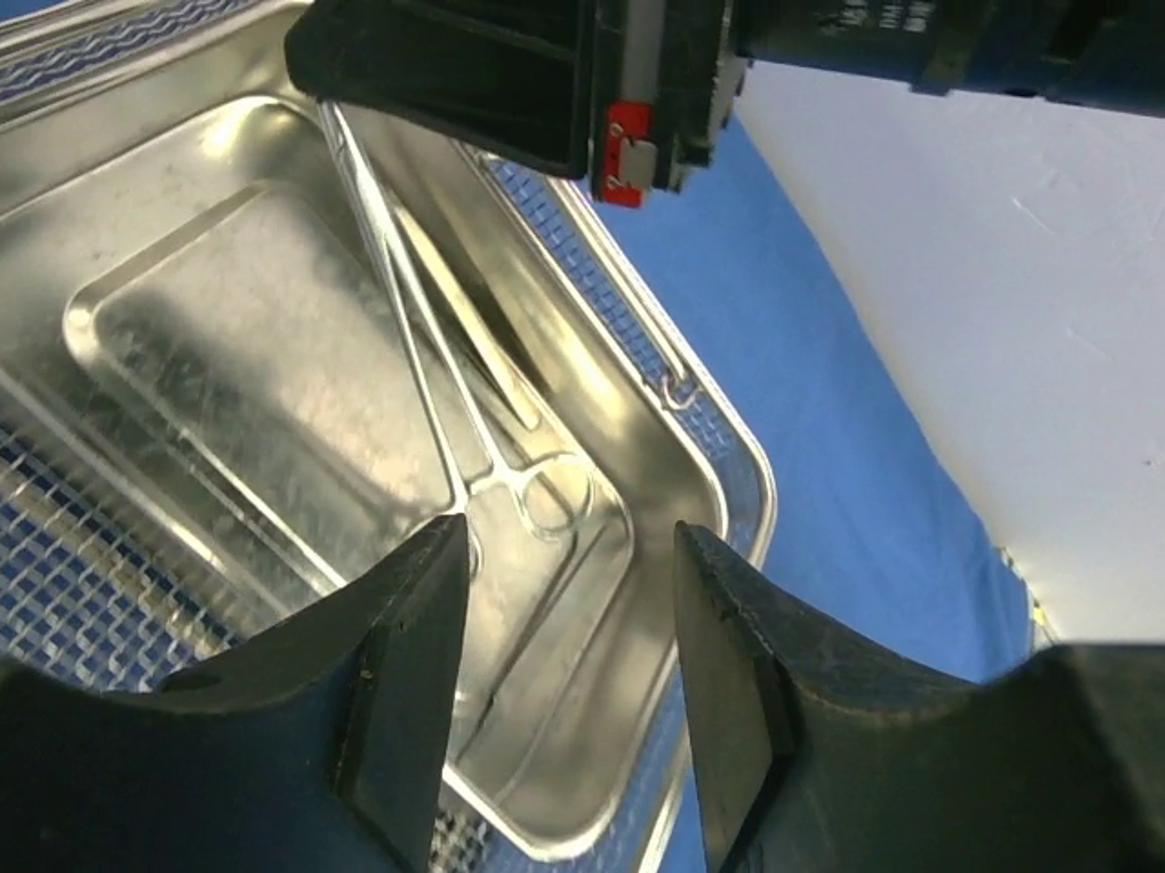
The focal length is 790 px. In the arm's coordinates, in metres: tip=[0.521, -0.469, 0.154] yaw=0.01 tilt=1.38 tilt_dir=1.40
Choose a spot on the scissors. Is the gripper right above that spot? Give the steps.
Scissors: at (514, 477)
Going straight down, the gripper lands at: (296, 627)
Offset right in the image ≈ 0.075 m
Offset up in the image ≈ 0.067 m
Image right, in the arm's axes = (cos(yaw), sin(yaw)) = (cos(0.01), sin(0.01)) = (1.000, 0.010)
Image up, in the arm's axes = (-sin(yaw), cos(yaw)) = (-0.010, 1.000)
Move = offset right · image right + offset up · image up = 0.075 · (1.000, 0.010) + 0.067 · (-0.010, 1.000) = (0.074, 0.068) m
Goal = tip + move = (0.521, -0.469) + (0.074, 0.068) = (0.595, -0.401) m
Distance to move = √(0.074² + 0.068²) = 0.100 m
Lined up (within 0.02 m)? 0.100 ≥ 0.02, so no
